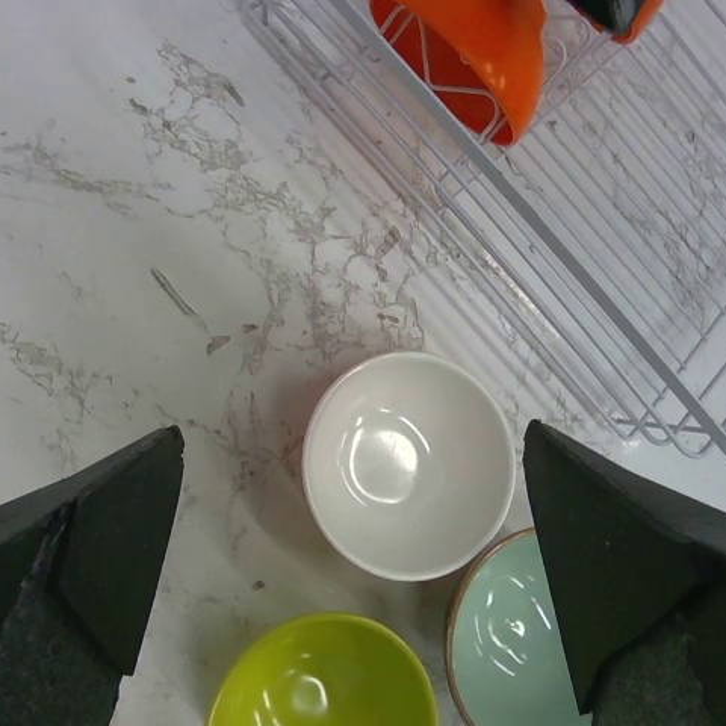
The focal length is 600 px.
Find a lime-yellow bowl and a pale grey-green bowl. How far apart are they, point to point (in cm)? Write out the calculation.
Lime-yellow bowl: at (318, 684), depth ≈ 30.8 cm
Pale grey-green bowl: at (519, 642), depth ≈ 33.3 cm
Gap across the image ≈ 11.2 cm
Depth gap = 33.3 - 30.8 = 2.5 cm
Total distance = √(gap across the image² + depth gap²) = √(11.2² + 2.5²) = 11.5 cm
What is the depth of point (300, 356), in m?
0.356
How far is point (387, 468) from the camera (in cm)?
34.5
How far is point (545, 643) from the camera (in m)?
0.337
